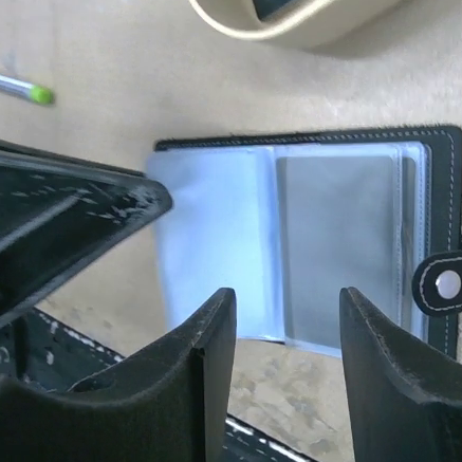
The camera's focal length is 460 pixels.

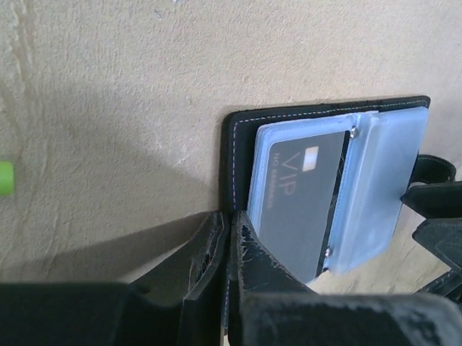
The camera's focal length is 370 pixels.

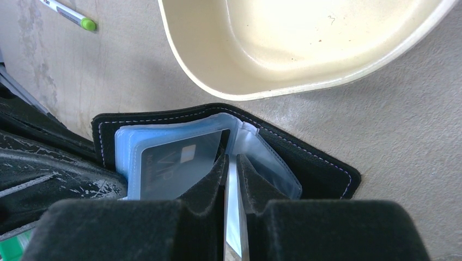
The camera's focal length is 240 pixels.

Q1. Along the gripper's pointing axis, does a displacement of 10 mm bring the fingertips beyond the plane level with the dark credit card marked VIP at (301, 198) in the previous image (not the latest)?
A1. Nope

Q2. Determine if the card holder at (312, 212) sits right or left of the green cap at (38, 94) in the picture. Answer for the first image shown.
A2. Right

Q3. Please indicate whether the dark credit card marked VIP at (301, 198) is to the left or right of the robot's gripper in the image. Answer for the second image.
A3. Right

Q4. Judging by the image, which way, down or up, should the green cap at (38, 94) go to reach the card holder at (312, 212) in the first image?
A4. Down

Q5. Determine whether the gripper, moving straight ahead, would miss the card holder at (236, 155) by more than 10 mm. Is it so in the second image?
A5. Yep

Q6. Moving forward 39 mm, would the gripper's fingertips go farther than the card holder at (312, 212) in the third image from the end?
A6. Nope

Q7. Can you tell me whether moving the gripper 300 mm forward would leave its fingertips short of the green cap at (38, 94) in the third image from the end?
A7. Nope

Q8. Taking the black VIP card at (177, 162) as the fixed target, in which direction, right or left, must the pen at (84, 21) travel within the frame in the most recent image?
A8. Right

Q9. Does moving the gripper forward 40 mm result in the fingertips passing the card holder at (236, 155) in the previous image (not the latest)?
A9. Yep

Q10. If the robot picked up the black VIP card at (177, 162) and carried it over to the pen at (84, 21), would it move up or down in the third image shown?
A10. Up

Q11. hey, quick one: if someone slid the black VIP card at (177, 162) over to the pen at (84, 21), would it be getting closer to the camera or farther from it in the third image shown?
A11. Farther

